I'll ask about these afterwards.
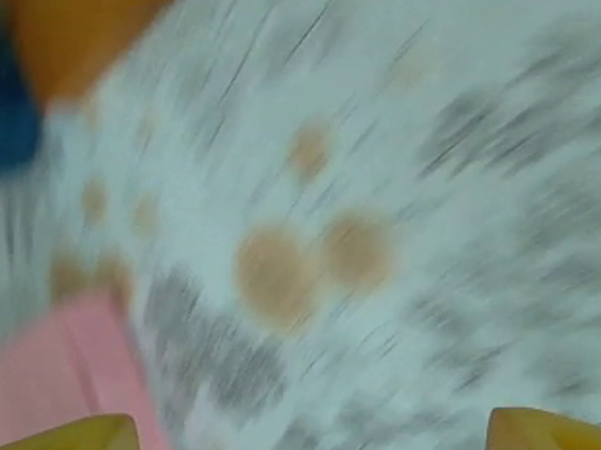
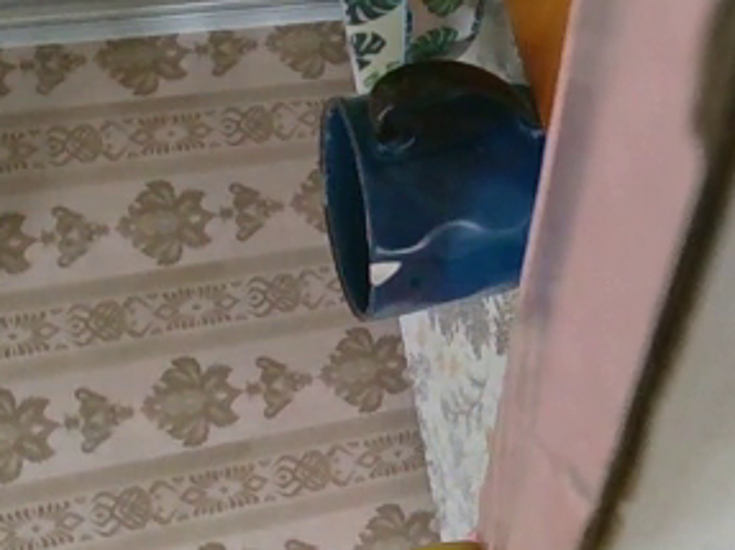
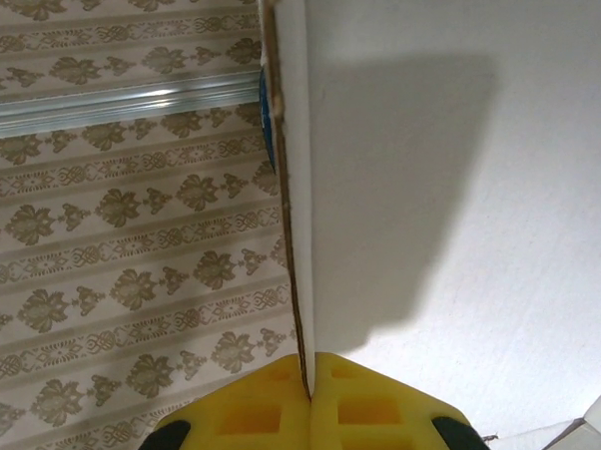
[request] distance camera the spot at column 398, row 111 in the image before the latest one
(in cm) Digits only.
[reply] 35.2
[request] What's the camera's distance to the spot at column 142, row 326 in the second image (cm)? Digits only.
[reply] 79.5
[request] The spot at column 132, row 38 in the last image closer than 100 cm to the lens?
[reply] Yep.
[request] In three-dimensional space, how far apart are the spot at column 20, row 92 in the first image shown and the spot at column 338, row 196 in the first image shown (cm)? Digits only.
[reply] 18.3
